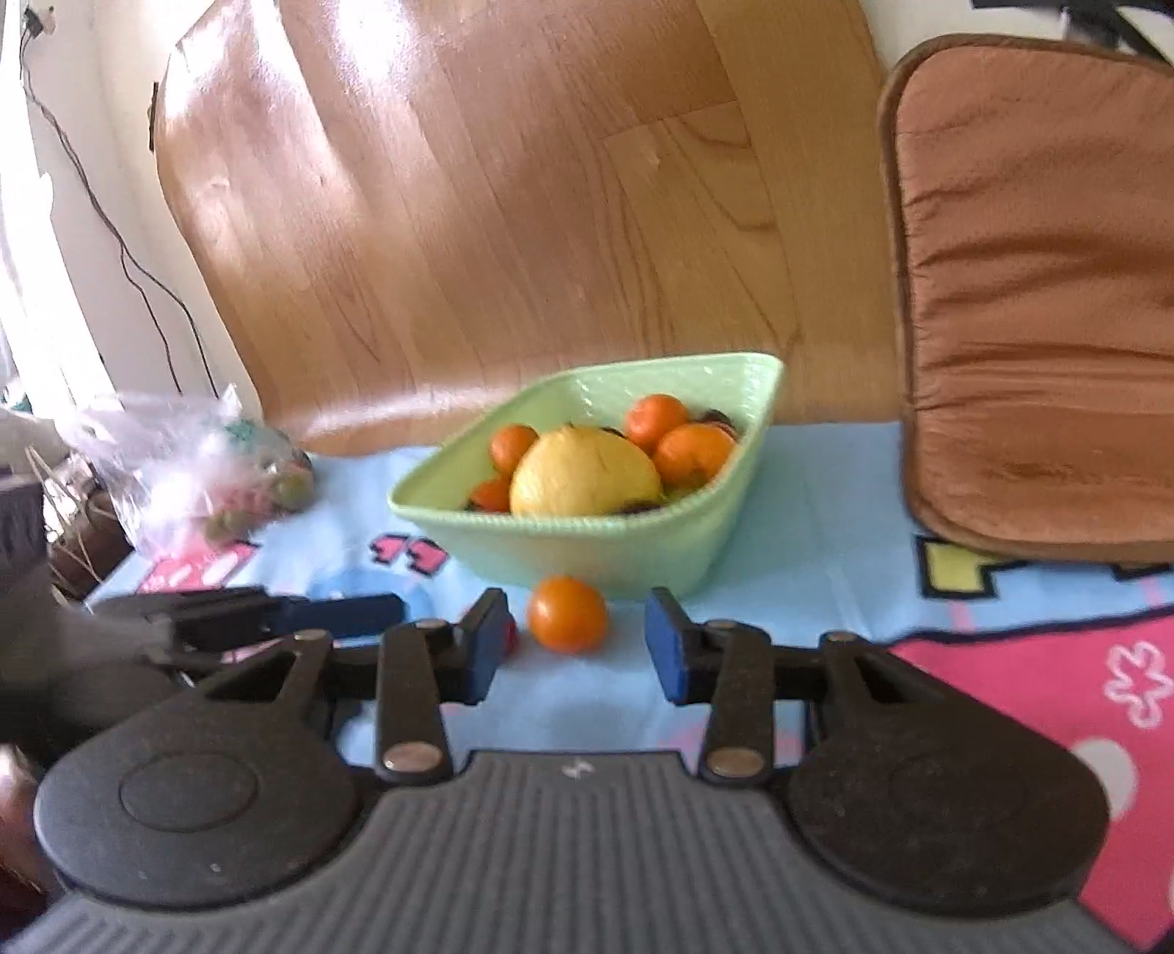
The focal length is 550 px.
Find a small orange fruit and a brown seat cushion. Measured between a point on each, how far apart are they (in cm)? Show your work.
Small orange fruit: at (567, 613), depth: about 19.3 cm
Brown seat cushion: at (1028, 294), depth: about 21.9 cm
Difference in the image plane: about 30.1 cm
Depth difference = 21.9 - 19.3 = 2.6 cm
Straight-line distance = sqrt(difference in the image plane^2 + depth difference^2) = sqrt(30.1^2 + 2.6^2) = 30.2 cm
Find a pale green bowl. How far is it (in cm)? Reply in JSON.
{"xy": [588, 551], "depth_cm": 19.5}
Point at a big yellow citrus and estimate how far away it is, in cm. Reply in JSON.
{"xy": [585, 474], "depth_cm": 21.7}
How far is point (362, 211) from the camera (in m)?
0.407
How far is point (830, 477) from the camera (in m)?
0.254
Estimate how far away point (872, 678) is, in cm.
7.4
